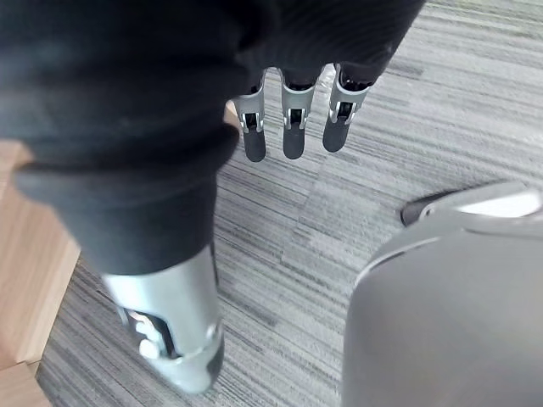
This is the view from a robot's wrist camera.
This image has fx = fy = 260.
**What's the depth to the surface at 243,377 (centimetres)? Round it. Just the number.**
59

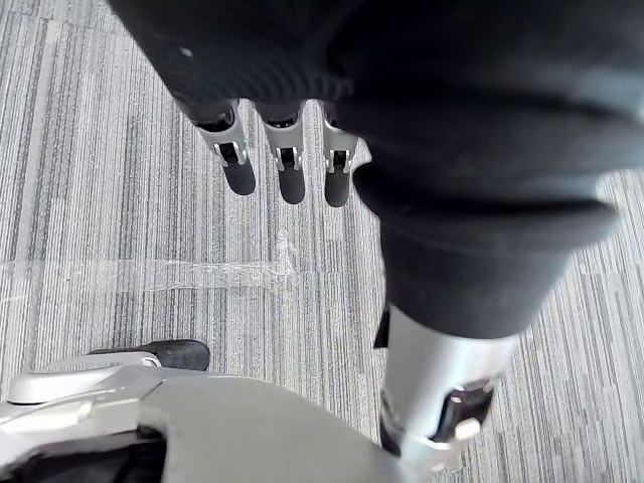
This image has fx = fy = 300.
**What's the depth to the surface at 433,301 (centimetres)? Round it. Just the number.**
6

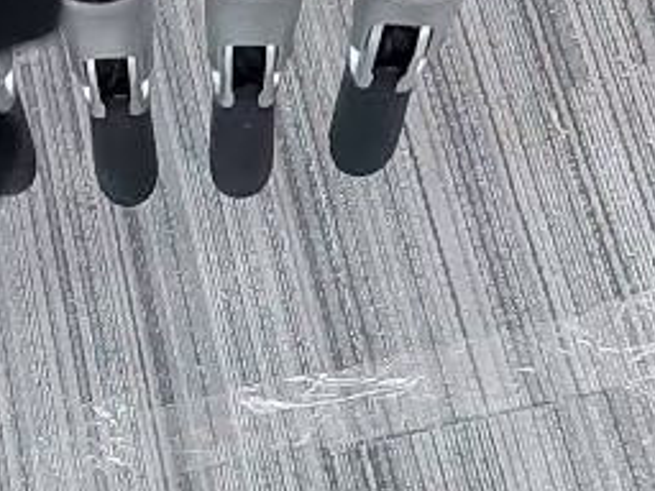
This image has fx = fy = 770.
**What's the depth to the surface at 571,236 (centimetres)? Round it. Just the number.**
62

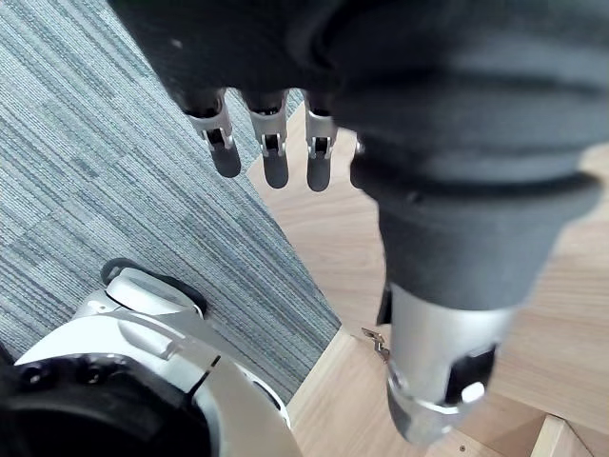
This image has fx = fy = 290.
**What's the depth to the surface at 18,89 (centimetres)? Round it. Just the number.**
47

